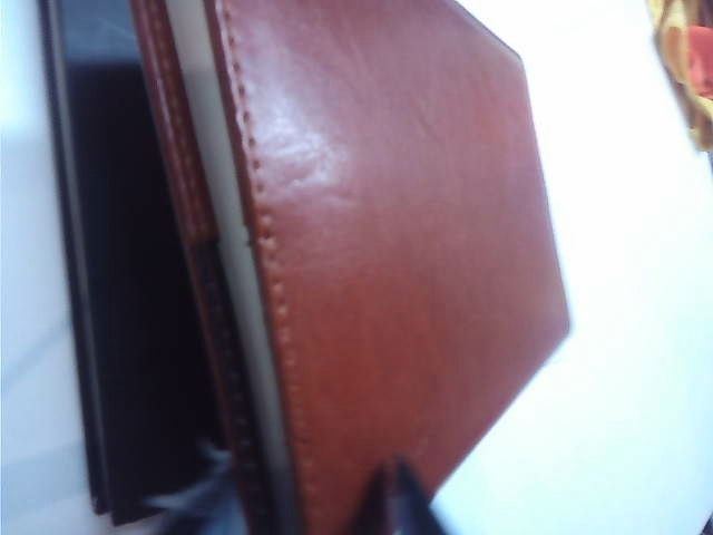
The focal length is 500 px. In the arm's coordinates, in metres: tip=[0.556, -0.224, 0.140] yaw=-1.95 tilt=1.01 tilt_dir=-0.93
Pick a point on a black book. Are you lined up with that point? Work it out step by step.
Black book: pixel (121, 312)
Going straight down, the gripper lands at: (316, 471)
Error right in the image ≈ -0.020 m
Error up in the image ≈ 0.038 m
Image right, in the arm's axes = (cos(yaw), sin(yaw)) = (cos(-1.95), sin(-1.95)) = (-0.370, -0.929)
Image up, in the arm's axes = (-sin(yaw), cos(yaw)) = (0.929, -0.370)
Move = error right * image right + error up * image up = -0.020 * (-0.370, -0.929) + 0.038 * (0.929, -0.370) = (0.043, 0.005) m
Goal = tip + move = (0.556, -0.224) + (0.043, 0.005) = (0.599, -0.219) m
Length of the move = sqrt(0.043^2 + 0.005^2) = 0.043 m
Lined up (within 0.02 m)? 0.043 >= 0.02, so no
